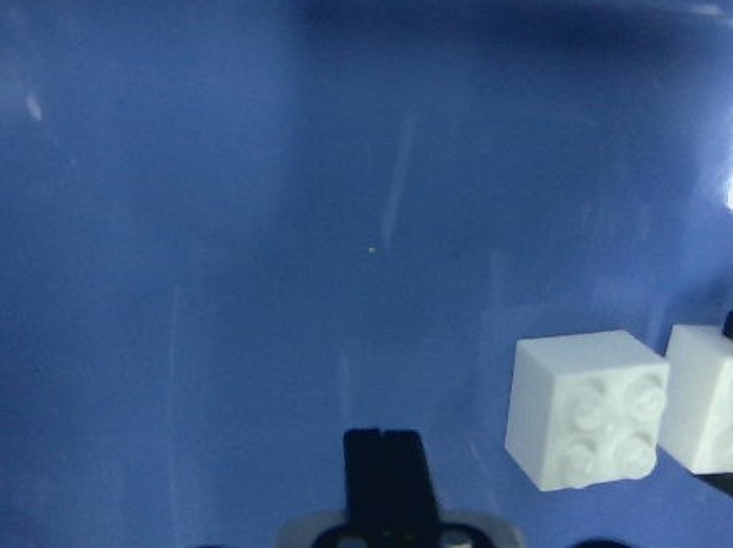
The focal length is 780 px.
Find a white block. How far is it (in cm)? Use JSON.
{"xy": [589, 391], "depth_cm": 18.6}
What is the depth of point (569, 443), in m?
0.188
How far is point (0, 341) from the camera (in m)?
0.165
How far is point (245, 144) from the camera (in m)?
0.167
